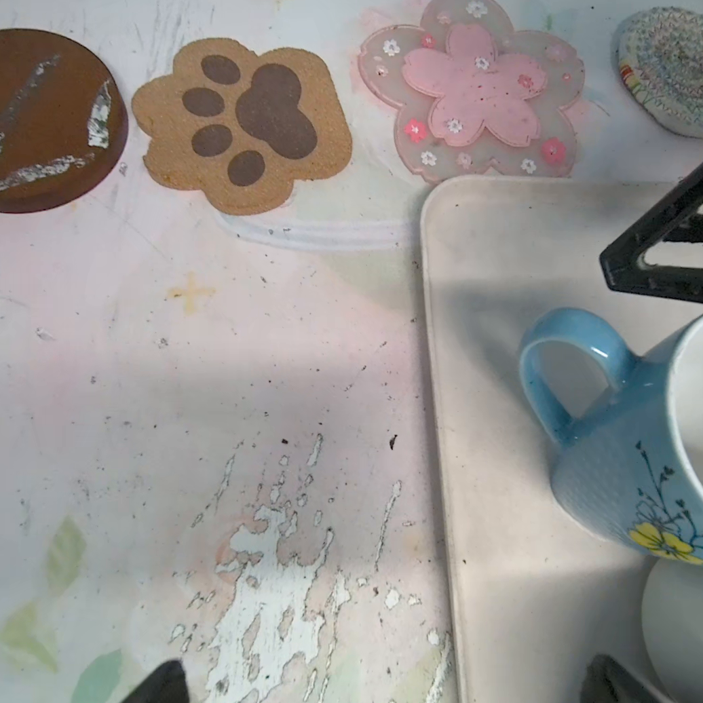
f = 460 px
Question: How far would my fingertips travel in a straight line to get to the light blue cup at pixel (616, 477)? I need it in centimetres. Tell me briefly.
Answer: 12.2cm away.

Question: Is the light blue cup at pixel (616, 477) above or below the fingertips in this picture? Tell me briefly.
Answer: In the picture, the light blue cup at pixel (616, 477) is above the fingertips.

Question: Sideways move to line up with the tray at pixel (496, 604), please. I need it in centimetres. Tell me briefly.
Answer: 5.6cm to the right.

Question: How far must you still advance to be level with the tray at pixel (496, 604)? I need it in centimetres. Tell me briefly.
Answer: 9.5cm or so.

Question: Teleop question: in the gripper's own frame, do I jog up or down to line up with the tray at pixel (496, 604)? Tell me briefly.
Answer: It's down in the gripper's frame.

